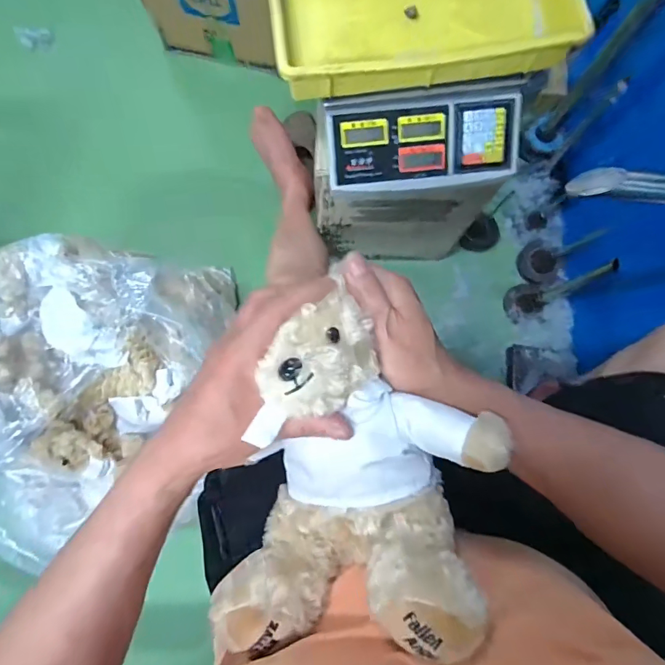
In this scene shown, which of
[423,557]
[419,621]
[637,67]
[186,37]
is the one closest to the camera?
[419,621]

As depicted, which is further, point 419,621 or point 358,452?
point 358,452

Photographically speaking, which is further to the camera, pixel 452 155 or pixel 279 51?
pixel 452 155

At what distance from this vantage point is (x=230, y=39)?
967 millimetres

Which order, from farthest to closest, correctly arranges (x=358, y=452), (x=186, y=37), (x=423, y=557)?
(x=186, y=37) > (x=358, y=452) > (x=423, y=557)

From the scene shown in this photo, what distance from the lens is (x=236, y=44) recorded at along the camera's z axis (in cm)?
97.7

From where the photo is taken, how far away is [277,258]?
72.9cm

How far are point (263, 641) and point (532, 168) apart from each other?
1.046 meters

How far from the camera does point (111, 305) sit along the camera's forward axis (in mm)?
658

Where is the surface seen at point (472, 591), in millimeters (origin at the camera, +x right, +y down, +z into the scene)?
(74, 136, 237)

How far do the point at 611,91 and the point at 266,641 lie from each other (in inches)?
40.16

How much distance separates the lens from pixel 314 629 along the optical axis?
0.920 ft

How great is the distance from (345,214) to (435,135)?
249 millimetres

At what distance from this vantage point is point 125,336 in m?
0.747

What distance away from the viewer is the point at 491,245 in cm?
96.8

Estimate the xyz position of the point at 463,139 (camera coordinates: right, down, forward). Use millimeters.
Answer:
(178, -264, 555)

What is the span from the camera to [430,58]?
0.495 meters

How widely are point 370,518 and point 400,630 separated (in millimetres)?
66

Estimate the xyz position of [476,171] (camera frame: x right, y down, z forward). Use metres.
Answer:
(0.202, -0.227, 0.577)

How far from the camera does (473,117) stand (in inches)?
21.24

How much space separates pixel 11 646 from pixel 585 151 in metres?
1.154

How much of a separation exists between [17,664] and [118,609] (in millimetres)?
57

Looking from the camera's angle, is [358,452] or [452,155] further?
[452,155]
